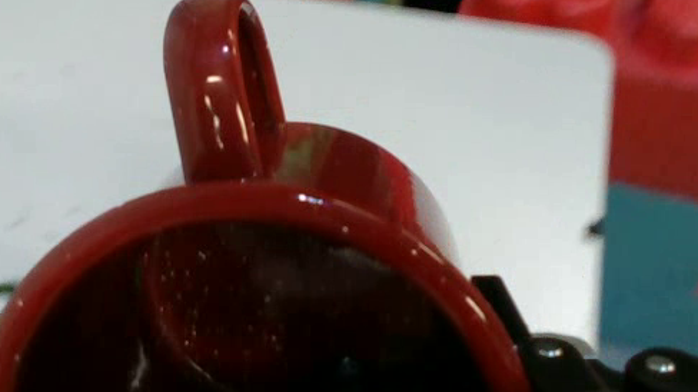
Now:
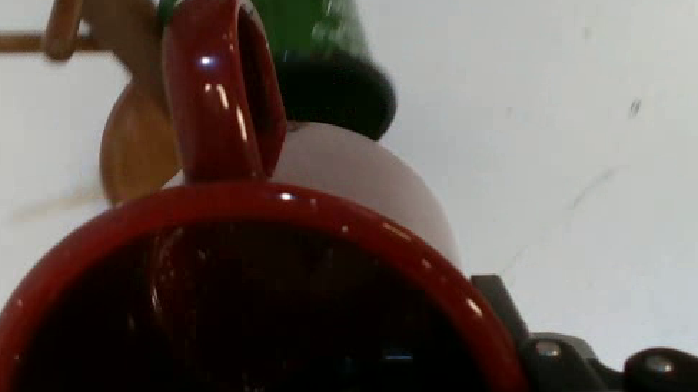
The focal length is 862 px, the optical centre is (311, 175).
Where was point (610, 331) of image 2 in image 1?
out of view
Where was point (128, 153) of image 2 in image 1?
out of view
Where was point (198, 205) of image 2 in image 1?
moved
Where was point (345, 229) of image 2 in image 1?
moved
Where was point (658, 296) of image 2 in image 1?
out of view
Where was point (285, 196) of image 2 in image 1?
moved
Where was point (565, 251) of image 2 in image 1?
out of view
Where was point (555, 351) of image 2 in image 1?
on the gripper
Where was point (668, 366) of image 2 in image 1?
on the gripper
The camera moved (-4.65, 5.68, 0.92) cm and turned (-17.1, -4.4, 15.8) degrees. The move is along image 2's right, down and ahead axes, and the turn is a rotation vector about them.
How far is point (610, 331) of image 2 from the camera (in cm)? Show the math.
In image 1: out of view, so can't triangulate
Estimated depth ~ 41.3 cm
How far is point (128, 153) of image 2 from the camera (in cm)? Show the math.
In image 1: out of view, so can't triangulate
Estimated depth ~ 49.9 cm
